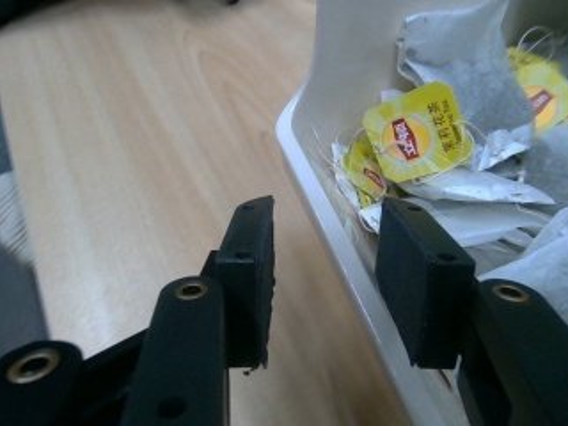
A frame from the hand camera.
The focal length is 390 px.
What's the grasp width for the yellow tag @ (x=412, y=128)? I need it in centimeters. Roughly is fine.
Approximately 3cm
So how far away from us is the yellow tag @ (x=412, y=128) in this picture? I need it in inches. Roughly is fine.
Approximately 5in
